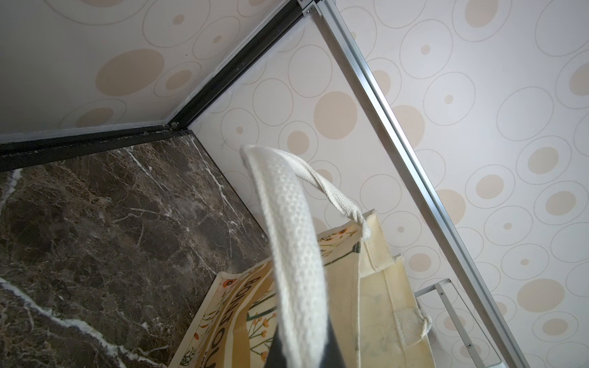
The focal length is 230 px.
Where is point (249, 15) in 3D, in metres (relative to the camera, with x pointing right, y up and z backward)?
(-0.083, 0.297, -0.447)

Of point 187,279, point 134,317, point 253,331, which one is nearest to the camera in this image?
point 253,331

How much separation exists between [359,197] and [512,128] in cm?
35.9

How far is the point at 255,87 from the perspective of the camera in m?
0.58

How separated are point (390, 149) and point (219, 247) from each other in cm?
44.6

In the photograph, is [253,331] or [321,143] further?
[321,143]

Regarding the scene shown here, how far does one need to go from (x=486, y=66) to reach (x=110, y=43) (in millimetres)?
660

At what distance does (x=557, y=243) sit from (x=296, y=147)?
685 mm

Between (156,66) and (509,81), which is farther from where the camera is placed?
(509,81)

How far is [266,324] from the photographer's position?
0.612 feet

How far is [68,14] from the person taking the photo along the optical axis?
9.34 inches

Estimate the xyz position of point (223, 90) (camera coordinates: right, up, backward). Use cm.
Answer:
(-17.4, 21.4, -57.8)

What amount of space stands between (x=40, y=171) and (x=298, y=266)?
0.39 meters

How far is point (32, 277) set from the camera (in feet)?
0.79

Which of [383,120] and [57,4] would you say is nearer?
[57,4]

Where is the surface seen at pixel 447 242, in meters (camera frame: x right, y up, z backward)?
(0.398, -0.143, -0.581)

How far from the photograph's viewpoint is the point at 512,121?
0.49 meters

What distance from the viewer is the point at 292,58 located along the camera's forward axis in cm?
54.5

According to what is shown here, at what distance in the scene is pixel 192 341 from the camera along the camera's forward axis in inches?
13.02

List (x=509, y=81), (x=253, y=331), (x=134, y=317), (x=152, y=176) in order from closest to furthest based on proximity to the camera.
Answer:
(x=253, y=331)
(x=134, y=317)
(x=152, y=176)
(x=509, y=81)

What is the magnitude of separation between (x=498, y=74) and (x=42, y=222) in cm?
78.9

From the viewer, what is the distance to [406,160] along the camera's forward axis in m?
0.53

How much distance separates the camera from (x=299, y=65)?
54.6 cm
